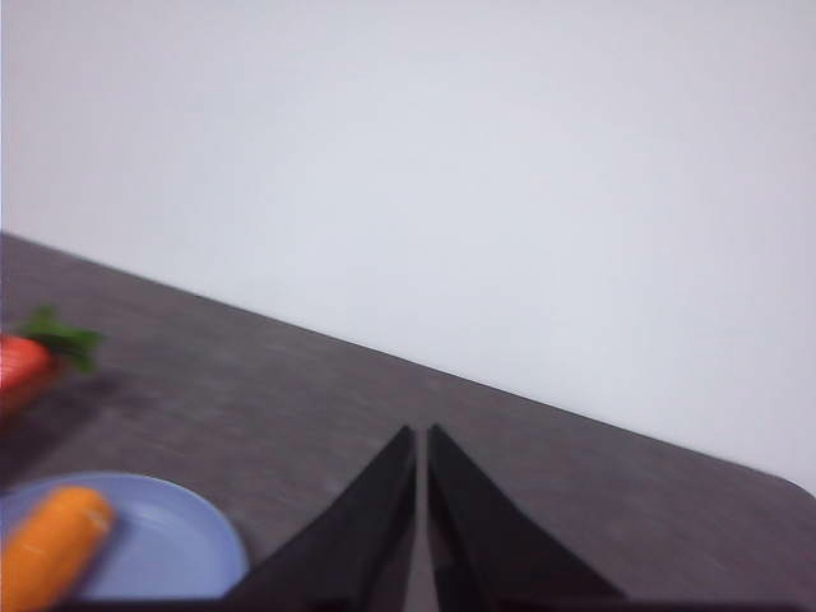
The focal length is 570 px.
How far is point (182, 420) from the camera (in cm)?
56.4
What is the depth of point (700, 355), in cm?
69.2
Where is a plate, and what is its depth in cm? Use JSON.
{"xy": [180, 542], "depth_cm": 42.2}
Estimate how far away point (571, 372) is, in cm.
73.6
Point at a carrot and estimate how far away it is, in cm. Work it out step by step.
Position in the image: (51, 547)
Opposite edges: (18, 526), (80, 576)
Apparent size = √((80 - 18)² + (576 - 526)²) = 80 px
Physical size ≈ 4.9 cm
Depth = focal length × physical size / apparent size = 570 × 4.9 / 80 = 34.9 cm
